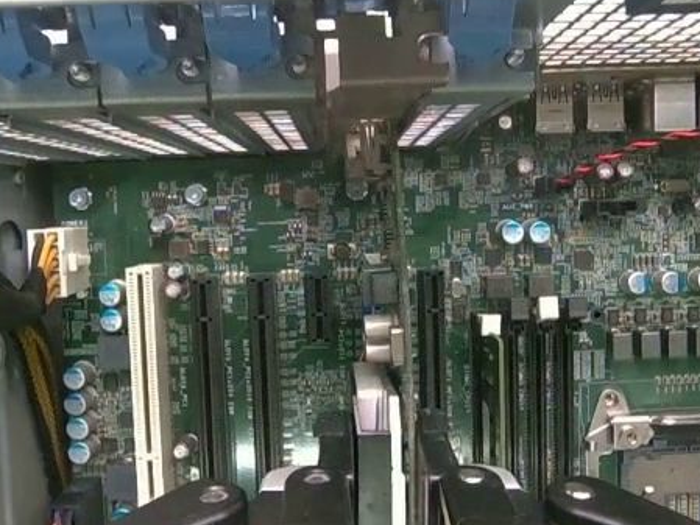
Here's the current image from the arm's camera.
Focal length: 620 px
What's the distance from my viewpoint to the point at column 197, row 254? Roughly 224 mm.
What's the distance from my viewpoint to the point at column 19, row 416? Roughly 210 mm.
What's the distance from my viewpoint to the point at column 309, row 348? Roughly 227 mm.
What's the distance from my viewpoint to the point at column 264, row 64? Roughly 109 mm.
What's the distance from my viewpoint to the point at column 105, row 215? Roughly 223 mm.
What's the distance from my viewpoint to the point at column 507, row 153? Roughly 222 mm.
